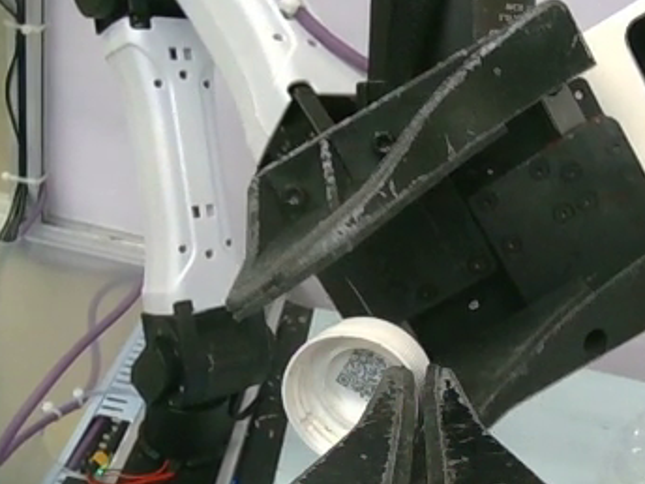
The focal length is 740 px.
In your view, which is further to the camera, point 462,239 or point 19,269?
point 19,269

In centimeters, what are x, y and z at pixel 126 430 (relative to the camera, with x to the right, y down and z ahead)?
(-15.7, 15.3, 60.7)

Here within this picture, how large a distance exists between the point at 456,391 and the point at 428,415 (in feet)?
0.046

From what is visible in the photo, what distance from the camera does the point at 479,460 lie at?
9.1 cm

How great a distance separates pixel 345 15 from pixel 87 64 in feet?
0.894

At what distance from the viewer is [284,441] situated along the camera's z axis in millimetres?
632

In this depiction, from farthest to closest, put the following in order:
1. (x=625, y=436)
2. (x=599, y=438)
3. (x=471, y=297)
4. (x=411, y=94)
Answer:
(x=599, y=438) > (x=625, y=436) > (x=471, y=297) > (x=411, y=94)

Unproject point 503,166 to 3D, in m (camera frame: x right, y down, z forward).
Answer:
(0.054, -0.023, 0.216)

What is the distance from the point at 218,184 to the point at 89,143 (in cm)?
36.1

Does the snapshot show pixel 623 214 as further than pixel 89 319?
No

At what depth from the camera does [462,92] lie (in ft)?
0.629

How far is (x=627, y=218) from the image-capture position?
0.207 m

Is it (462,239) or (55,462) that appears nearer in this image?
(462,239)

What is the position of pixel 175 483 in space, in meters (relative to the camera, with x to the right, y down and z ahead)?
(-0.112, 0.185, 0.567)

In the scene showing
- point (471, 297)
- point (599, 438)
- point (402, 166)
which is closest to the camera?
point (402, 166)

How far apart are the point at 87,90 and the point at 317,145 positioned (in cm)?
65.5

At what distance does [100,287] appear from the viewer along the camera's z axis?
78.6cm

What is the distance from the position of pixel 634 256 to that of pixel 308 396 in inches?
4.31

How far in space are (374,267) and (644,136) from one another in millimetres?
94

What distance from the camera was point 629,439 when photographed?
1.618 feet

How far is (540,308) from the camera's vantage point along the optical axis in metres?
0.202

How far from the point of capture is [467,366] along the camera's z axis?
0.623ft

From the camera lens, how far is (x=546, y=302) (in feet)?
0.670
